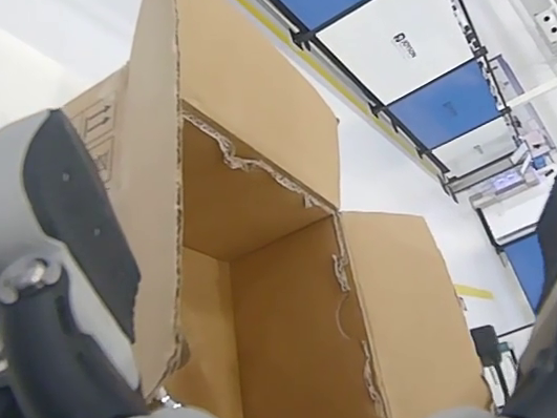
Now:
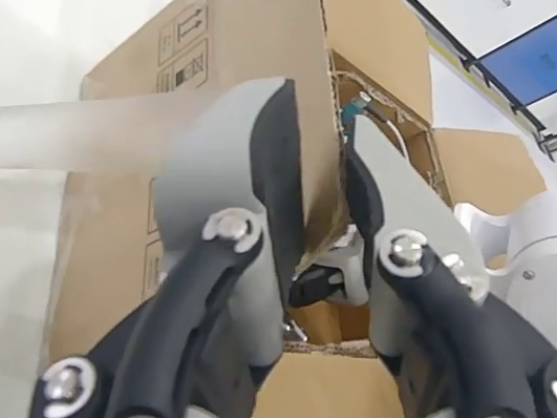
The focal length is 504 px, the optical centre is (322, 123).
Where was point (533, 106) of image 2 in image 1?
[437, 150]
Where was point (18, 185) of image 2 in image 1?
out of view
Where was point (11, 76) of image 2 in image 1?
out of view
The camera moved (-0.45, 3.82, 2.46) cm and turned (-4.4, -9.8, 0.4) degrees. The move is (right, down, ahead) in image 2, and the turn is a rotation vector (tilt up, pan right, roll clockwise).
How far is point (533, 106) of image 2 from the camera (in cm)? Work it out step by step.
Match in image 1: (437, 150)
Lens distortion: small
Corrected for the turn = (437, 150) rotated by (4.4, 9.8, -0.4) degrees = (532, 110)
Disparity in y = 110 - 106 = 4 px, too small to triangulate
Estimated depth ≈ 513.6 cm
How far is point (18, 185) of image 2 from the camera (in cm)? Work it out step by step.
Match in image 1: out of view, so can't triangulate
Estimated depth ≈ 32.5 cm
